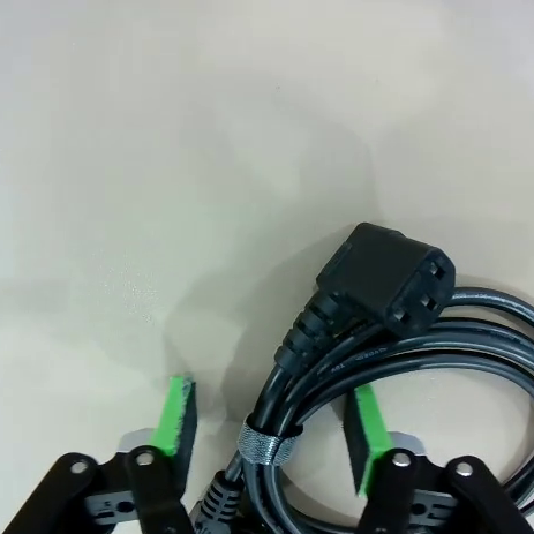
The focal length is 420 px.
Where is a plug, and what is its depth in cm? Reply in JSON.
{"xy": [397, 279], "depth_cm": 9.3}
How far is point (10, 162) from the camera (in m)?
0.12
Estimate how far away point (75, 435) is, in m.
0.16
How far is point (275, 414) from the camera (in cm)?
12.8
